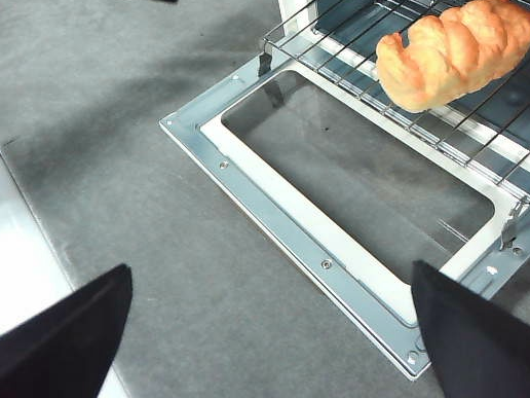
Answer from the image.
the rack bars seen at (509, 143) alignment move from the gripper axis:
right by 17.0 centimeters and down by 3.3 centimeters
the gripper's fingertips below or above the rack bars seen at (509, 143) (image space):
below
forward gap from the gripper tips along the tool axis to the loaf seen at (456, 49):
20.4 centimeters
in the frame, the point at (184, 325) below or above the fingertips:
below
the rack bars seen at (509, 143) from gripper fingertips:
27.4 centimeters
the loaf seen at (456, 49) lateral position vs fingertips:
right by 12.0 centimeters
